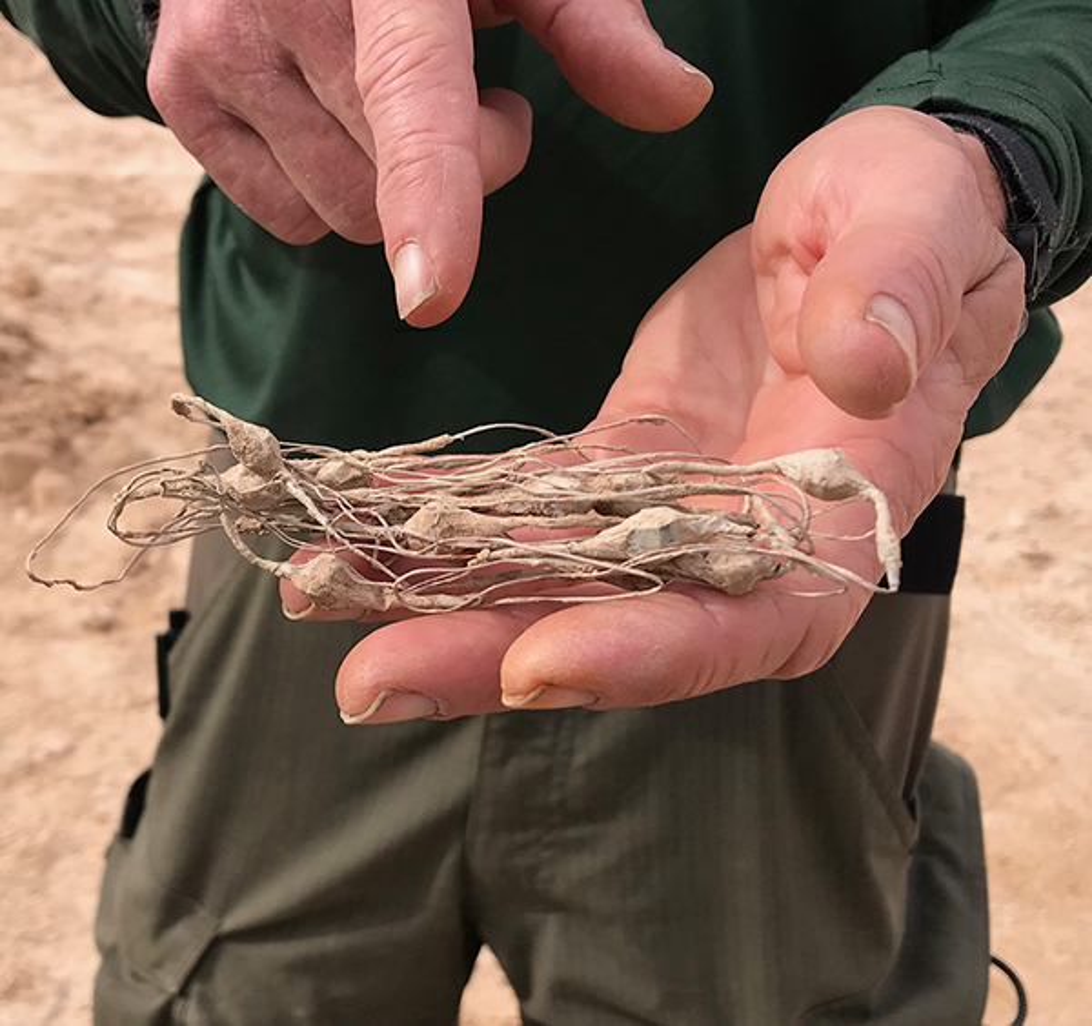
How far back from the lens is the olive green trousers at (546, 844)?
From the viewpoint of this photo, the olive green trousers at (546, 844) is 71.0 cm away.
